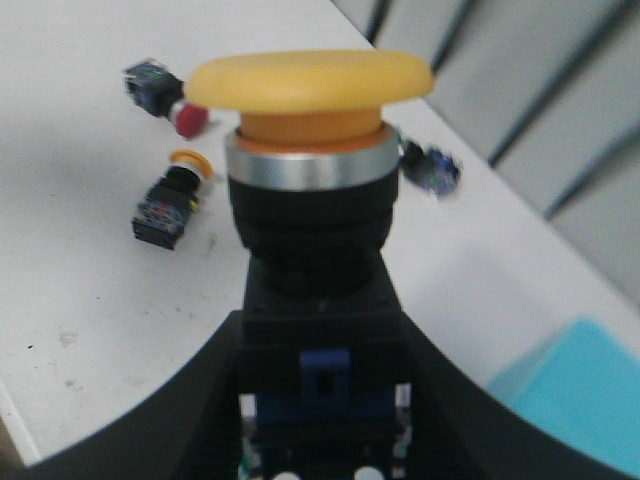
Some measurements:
**whether the point at (470, 218) is farther from the viewer than the point at (23, 247)
Answer in JSON.**
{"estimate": true}

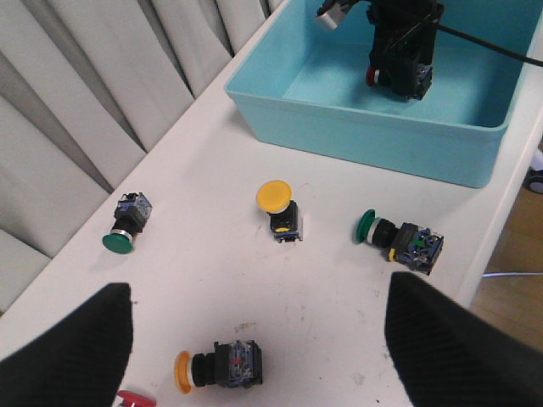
**whether the point at (235, 214) is farther from the viewer than the point at (143, 364)
Answer in JSON.**
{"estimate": true}

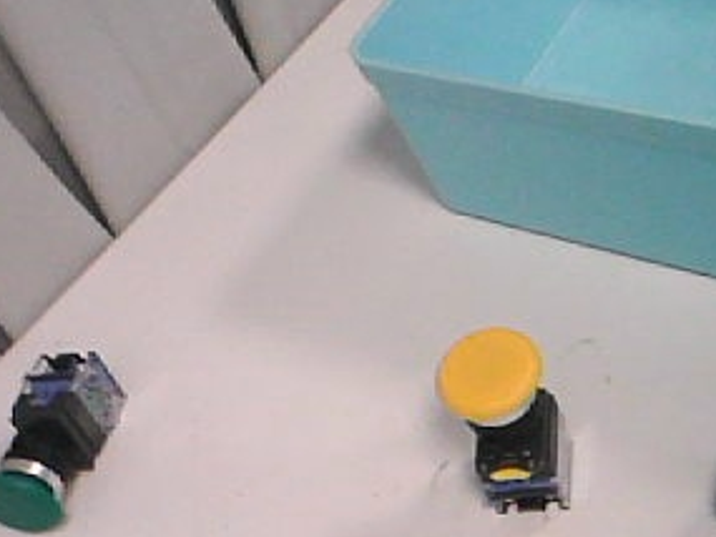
**whether the point at (543, 6) is farther from the viewer than the point at (61, 508)
Answer in JSON.**
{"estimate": true}

